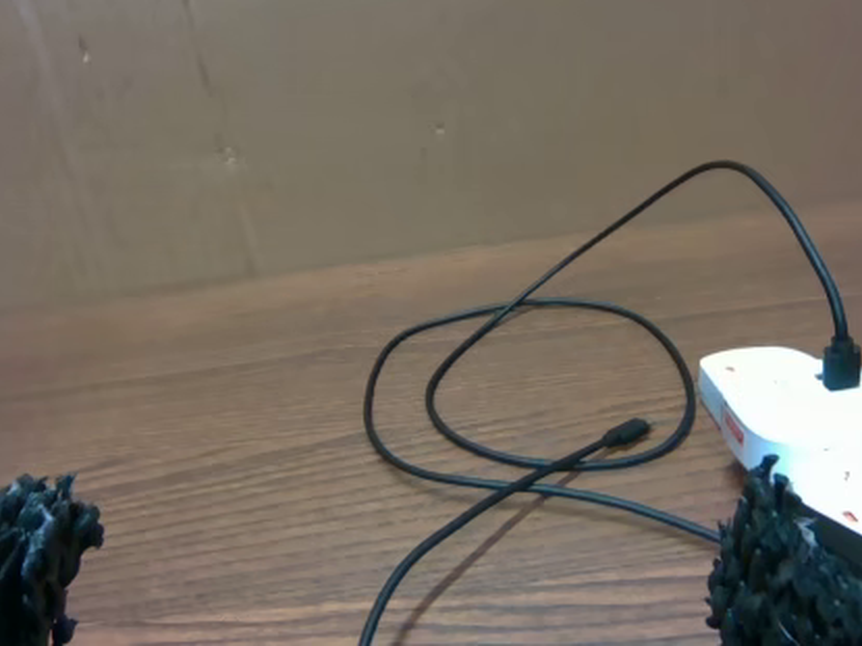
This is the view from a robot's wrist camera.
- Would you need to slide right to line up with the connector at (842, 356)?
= yes
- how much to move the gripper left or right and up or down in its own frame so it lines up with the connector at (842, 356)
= right 7.2 in / down 3.1 in
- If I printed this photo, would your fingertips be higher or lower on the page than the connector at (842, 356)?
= lower
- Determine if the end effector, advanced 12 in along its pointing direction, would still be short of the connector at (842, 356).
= no
